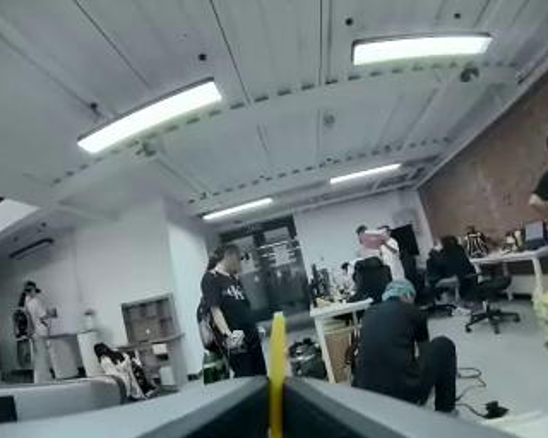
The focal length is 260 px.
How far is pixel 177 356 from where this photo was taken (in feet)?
10.508

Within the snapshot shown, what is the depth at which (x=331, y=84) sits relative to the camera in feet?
8.207

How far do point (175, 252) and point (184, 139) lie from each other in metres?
1.901

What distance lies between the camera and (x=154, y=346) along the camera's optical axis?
9.766ft

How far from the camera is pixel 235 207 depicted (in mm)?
4165

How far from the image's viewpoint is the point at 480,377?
1.452m

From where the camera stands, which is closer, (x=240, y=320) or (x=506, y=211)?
(x=240, y=320)

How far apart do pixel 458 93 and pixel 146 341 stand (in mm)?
5555

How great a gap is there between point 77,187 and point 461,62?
15.056 ft

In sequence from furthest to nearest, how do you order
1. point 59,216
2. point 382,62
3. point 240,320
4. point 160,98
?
point 59,216 > point 382,62 > point 240,320 > point 160,98

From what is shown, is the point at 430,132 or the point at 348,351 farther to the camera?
the point at 430,132

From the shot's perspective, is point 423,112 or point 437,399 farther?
point 423,112

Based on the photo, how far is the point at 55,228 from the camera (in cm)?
391.9

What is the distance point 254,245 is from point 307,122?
8.182ft

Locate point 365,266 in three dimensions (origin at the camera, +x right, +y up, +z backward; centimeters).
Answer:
(125.0, -62.5, -333.3)

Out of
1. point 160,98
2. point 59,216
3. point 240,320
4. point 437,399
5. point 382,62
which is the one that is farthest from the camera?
point 59,216

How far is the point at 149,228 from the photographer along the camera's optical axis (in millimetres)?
3830

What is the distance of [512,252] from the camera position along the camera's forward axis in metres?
2.575

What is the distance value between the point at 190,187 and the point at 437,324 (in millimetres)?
4256

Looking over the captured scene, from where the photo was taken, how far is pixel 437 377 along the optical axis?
1102 mm

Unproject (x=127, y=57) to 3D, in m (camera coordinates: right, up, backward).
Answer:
(-1.075, 1.229, -1.641)

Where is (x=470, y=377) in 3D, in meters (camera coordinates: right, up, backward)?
(1.589, -1.226, -1.514)

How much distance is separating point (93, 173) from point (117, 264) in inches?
67.65
